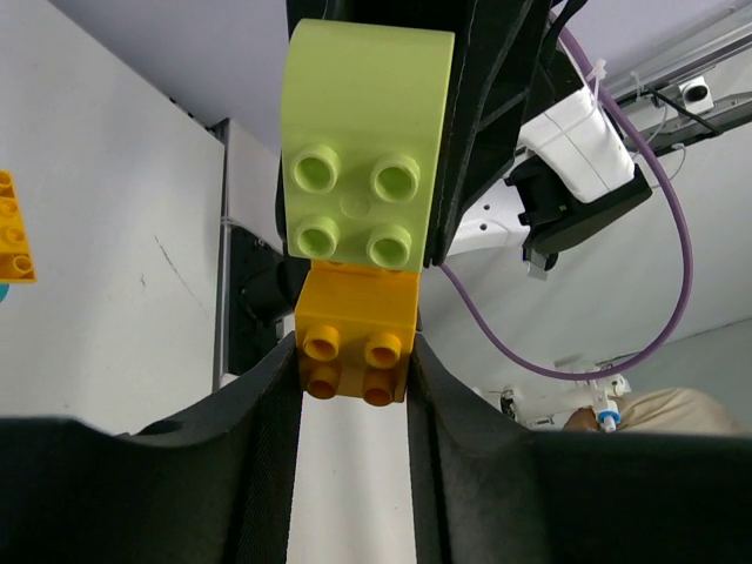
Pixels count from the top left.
1. Looking at this photo, what's the depth of the lime green brick (metres)?
Roughly 0.082 m from the viewpoint.
2. the lime green brick, width
In metres, please.
I'd put it at 0.030 m.
